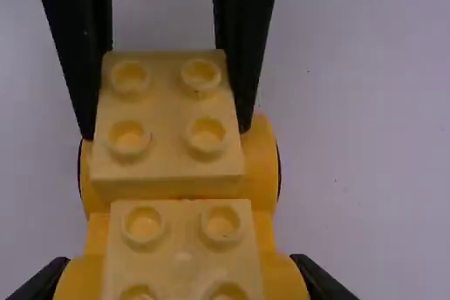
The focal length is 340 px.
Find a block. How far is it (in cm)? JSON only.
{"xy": [182, 288], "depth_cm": 6.5}
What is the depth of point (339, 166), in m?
0.13
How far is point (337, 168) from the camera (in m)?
0.13
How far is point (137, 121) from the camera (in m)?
0.07
